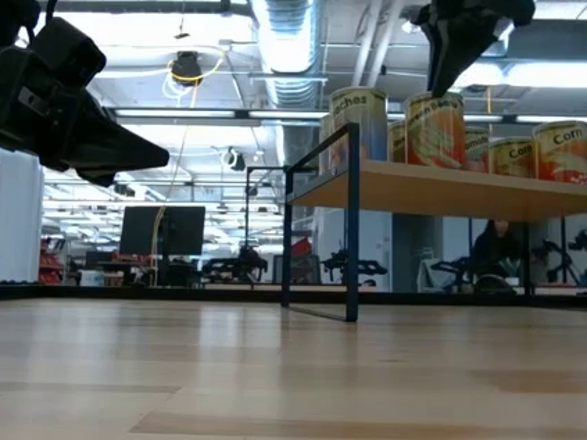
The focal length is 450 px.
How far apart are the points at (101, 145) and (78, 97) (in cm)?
3.9
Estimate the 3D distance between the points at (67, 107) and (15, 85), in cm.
5.9
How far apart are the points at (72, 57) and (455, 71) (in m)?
0.366
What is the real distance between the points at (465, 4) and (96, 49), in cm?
32.1
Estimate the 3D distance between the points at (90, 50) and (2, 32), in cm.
7.0
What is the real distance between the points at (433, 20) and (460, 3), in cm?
9.2
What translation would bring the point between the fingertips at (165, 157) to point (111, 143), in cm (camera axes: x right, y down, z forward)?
-3.9, -0.9, -1.5
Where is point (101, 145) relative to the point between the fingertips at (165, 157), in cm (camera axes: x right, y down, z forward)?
-4.7, -0.7, -1.6
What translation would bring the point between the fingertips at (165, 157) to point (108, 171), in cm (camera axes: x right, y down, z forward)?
-5.2, 1.0, 1.1
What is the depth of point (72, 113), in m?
0.341
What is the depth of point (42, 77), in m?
0.349
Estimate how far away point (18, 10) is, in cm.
38.2
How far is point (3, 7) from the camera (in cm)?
36.8
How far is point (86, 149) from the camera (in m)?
0.355
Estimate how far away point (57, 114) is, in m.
0.339
